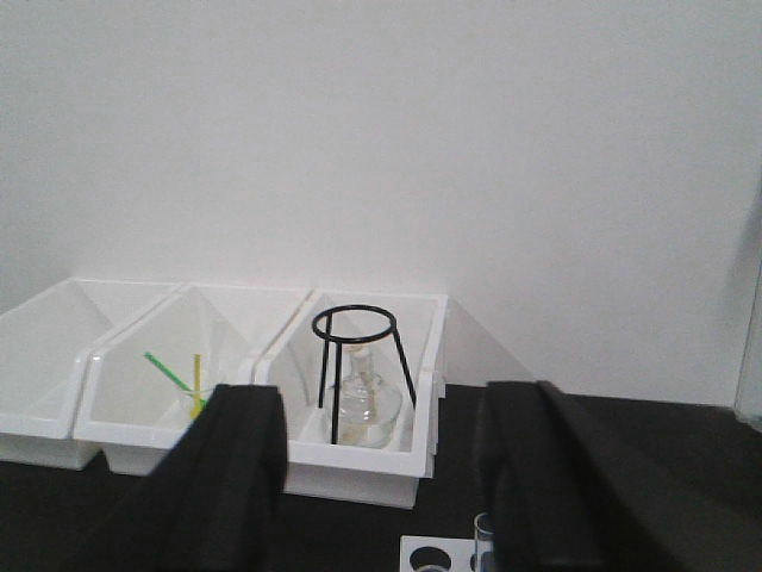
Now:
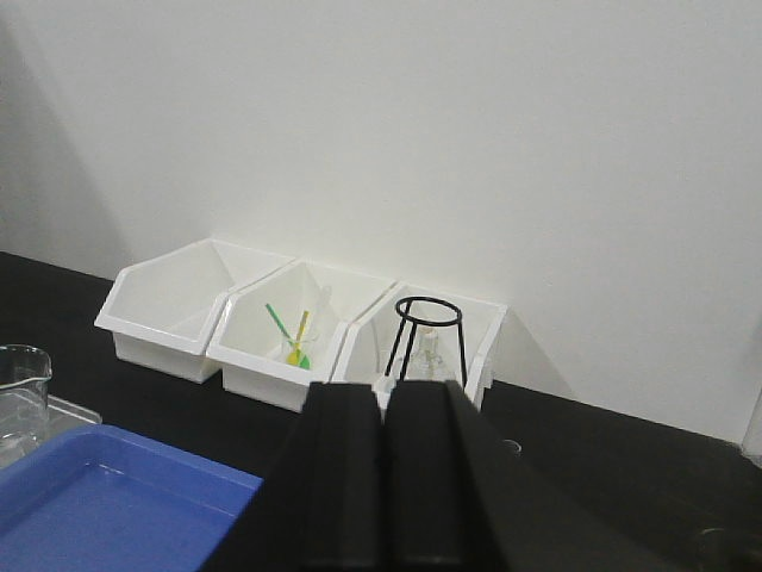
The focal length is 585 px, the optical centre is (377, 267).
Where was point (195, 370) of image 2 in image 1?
[69, 455]
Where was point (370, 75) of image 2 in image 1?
[232, 43]
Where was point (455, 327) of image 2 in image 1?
[390, 337]
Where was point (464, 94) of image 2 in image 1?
[352, 50]
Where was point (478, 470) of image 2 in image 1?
on the gripper
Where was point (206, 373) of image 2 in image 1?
[84, 457]
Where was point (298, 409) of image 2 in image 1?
hidden
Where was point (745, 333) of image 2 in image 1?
[720, 280]
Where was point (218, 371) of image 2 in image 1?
[99, 451]
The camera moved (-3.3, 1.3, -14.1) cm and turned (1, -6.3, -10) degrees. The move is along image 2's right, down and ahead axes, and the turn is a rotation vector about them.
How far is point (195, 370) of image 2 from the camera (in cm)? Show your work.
Same point in image 1: (69, 455)
Lens distortion: small
Without the rotation = (69, 455) rotated by (-1, 6.3, 10) degrees = (119, 408)
Parallax in x = 119 − 195 = -76 px
Pixels from centre = 119 − 377 = -258 px
Depth = (focal length × move right − pixels from centre × move ahead) ÷ parallax = (585 × (-3.3) − (-258) × (-14.1)) ÷ (-76) = (-1930.5 − 3637.8) ÷ (-76) = -5568.3 ÷ (-76) = 73.3 cm
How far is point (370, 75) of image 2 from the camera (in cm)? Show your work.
Same point in image 1: (232, 43)
Lens distortion: small
Without the rotation = (232, 43) rotated by (-1, 6.3, 10) degrees = (338, 43)
Parallax in x = 338 − 370 = -32 px
Pixels from centre = 338 − 377 = -39 px
Depth = (focal length × move right − pixels from centre × move ahead) ÷ parallax = (585 × (-3.3) − (-39) × (-14.1)) ÷ (-32) = (-1930.5 − 549.9) ÷ (-32) = -2480.4 ÷ (-32) = 77.5 cm
